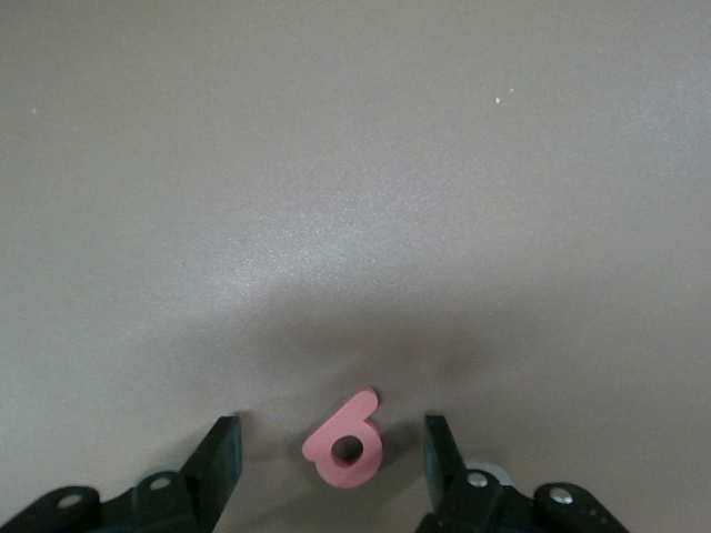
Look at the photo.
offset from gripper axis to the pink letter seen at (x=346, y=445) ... right 0.6 cm / down 0.1 cm
